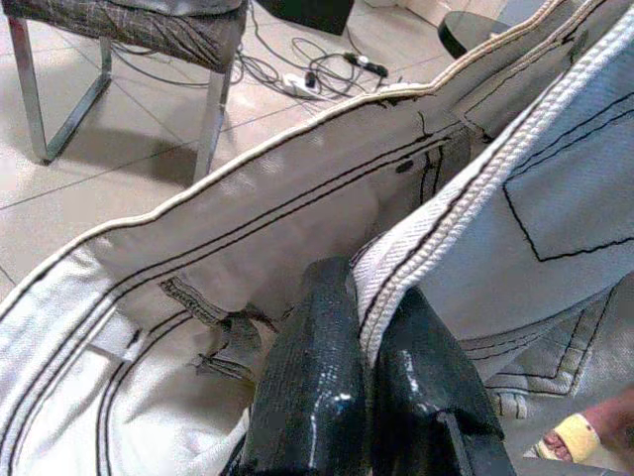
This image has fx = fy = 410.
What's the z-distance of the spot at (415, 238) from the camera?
Around 66 mm.
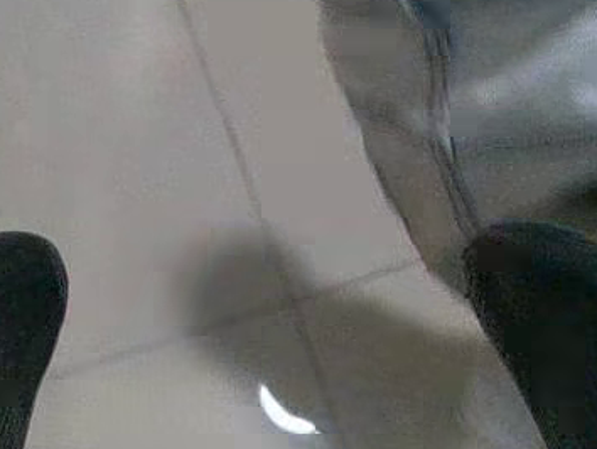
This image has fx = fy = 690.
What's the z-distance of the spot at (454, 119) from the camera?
Around 290 mm.
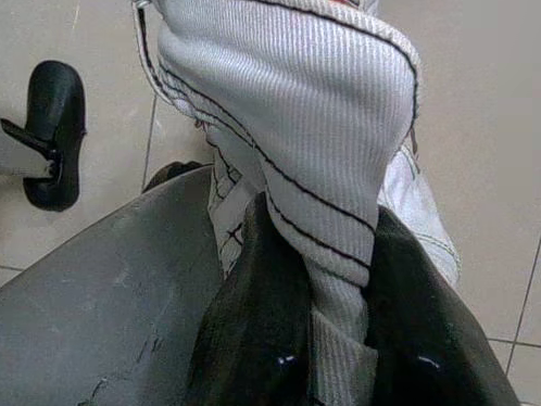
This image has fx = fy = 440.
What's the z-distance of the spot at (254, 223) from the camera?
Around 71 mm.
